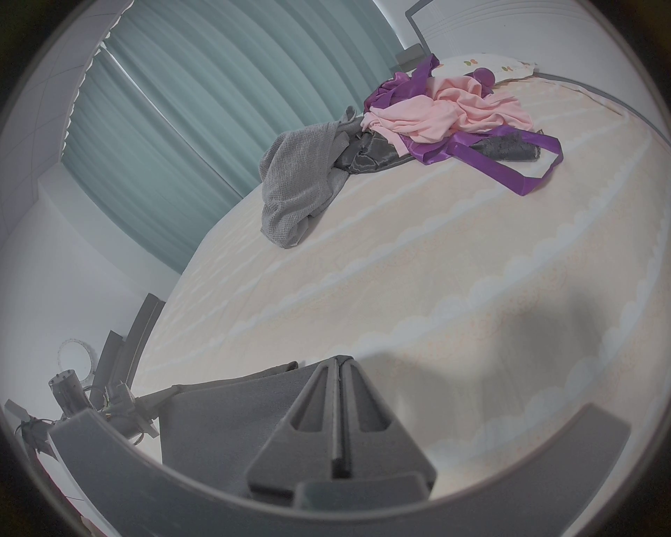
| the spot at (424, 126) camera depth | 0.188 metres |
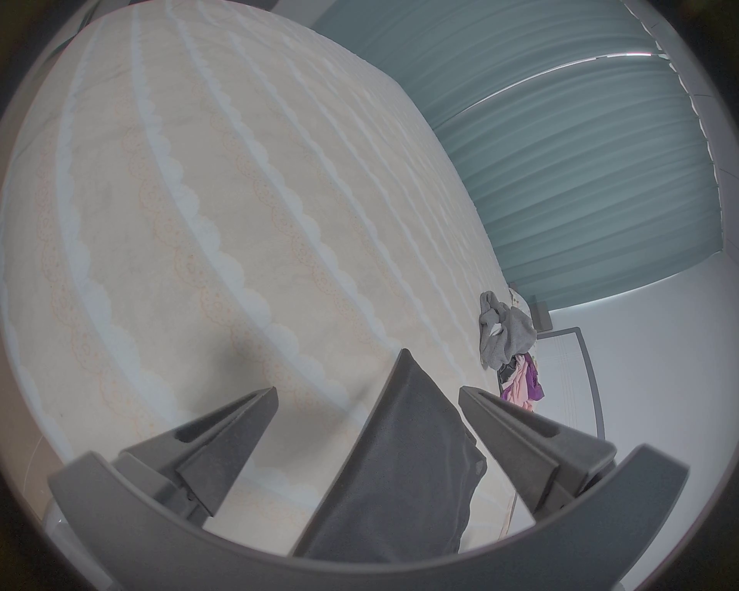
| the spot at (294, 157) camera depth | 0.168 metres |
